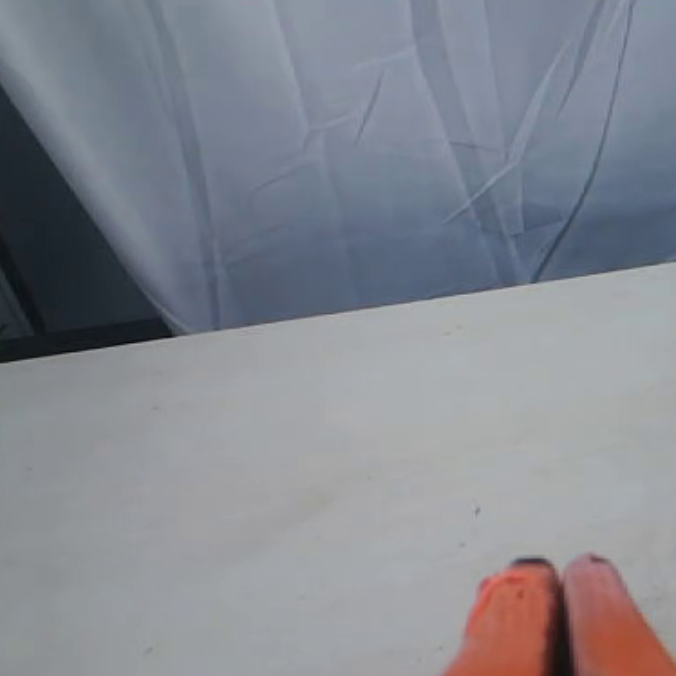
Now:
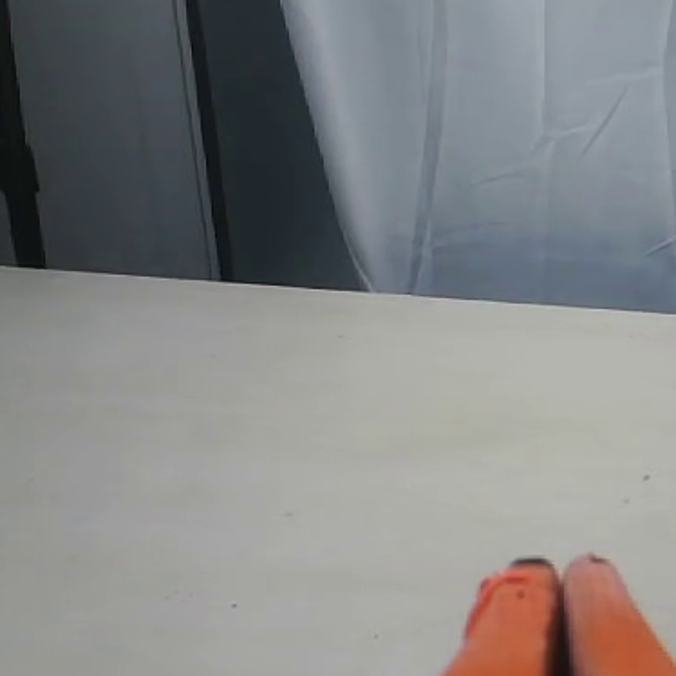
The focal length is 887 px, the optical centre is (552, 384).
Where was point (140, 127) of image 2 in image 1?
out of view
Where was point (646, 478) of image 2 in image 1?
[476, 510]
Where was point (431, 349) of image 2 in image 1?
[249, 400]
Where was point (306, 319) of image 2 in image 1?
[113, 390]
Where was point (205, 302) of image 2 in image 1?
[1, 394]
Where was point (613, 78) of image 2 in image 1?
[367, 64]
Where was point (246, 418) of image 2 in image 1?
[80, 540]
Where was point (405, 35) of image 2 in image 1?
[131, 61]
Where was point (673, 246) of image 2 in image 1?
[470, 210]
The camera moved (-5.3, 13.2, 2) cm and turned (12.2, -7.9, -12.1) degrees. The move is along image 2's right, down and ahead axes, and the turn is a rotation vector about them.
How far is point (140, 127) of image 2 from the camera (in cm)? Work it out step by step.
In image 1: out of view, so can't triangulate
Depth ≈ 93.3 cm
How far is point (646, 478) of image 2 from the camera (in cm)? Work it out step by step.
In image 1: (476, 510)
Lens distortion: small
With the camera's turn undone = (476, 510) rotated by (-12.2, 7.9, 12.1) degrees = (551, 703)
Parallax in y = 703 - 478 = 225 px
Pixels from centre = 703 - 384 = 319 px
Depth = (focal length · move down - pixels from centre · move ahead) / parallax = (887 · 13.2 - 319 · 2) / 225 = (11708.4 - 638) / 225 = 11070.4 / 225 = 49.2 cm
